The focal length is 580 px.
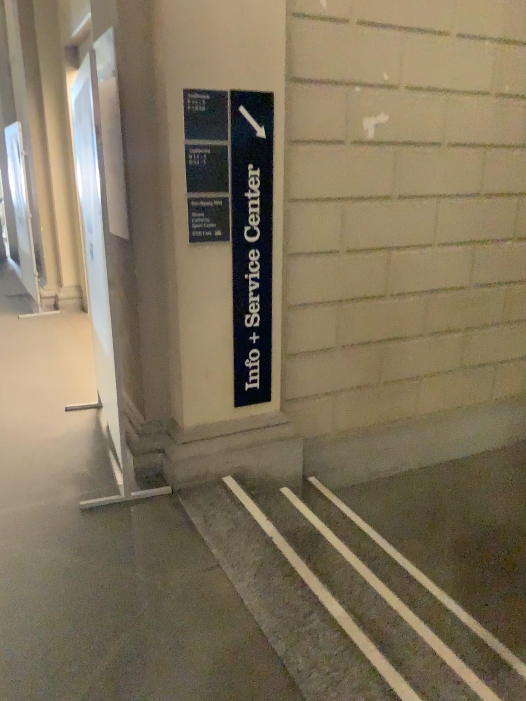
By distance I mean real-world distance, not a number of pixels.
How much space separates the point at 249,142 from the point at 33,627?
213 centimetres

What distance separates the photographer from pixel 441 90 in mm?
3201

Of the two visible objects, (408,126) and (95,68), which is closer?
(95,68)

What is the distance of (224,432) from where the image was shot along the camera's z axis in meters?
2.96

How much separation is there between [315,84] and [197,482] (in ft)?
6.69

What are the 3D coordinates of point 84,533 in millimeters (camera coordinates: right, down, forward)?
(-764, 792, 2494)

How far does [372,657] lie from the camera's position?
186 centimetres

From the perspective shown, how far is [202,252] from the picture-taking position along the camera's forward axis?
2691mm

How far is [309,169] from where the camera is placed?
2975 mm

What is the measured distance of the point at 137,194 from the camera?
8.81ft

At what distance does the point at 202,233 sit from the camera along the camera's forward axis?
2662mm

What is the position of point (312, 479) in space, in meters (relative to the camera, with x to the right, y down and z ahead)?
(0.28, 0.77, 3.44)

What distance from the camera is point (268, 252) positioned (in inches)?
111

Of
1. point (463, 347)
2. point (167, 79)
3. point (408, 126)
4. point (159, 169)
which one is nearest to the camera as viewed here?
point (167, 79)

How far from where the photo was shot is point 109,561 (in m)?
2.32

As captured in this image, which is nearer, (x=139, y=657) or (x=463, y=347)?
(x=139, y=657)

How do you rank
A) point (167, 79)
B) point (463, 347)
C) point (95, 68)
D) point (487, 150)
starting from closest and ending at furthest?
point (95, 68), point (167, 79), point (487, 150), point (463, 347)

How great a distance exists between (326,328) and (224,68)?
143 cm

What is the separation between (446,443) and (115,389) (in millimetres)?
2336

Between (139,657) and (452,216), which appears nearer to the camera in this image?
(139,657)

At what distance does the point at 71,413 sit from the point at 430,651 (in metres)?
2.54

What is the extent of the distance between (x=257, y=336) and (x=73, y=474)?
3.83 ft

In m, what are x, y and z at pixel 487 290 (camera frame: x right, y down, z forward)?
(1.43, -0.37, 3.75)
